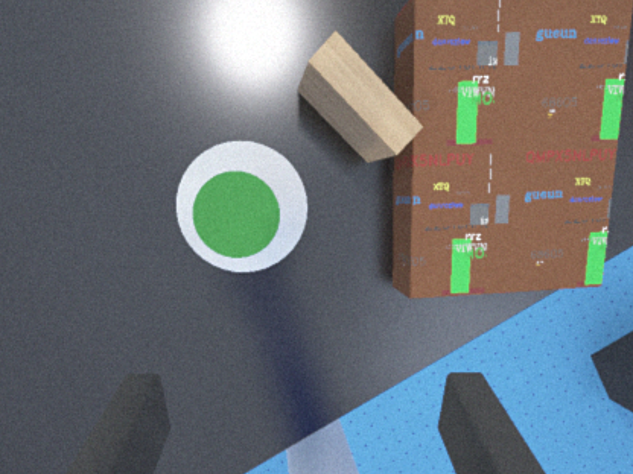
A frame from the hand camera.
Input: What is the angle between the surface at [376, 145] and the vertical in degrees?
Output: 1
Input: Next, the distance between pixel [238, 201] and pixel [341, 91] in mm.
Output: 154
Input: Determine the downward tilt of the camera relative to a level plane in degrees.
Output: 80
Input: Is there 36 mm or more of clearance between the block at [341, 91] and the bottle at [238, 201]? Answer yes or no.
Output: Yes
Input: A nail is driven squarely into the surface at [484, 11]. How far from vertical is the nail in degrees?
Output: 0
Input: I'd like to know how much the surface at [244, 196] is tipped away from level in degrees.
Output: 0
